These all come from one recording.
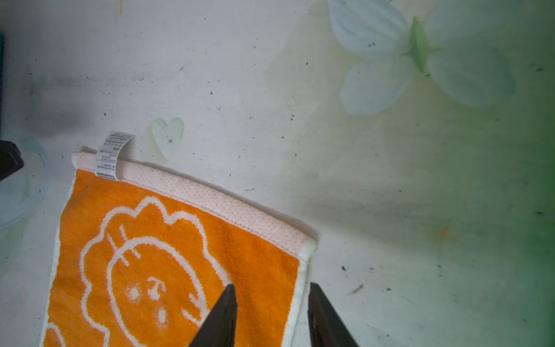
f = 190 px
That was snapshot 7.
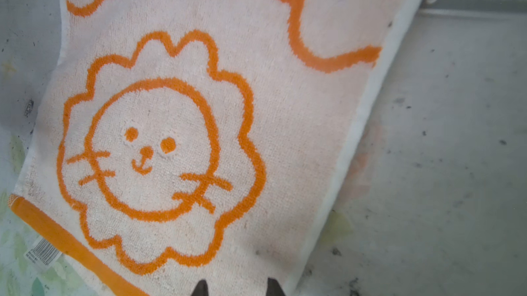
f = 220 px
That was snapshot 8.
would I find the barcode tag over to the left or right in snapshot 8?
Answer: Left
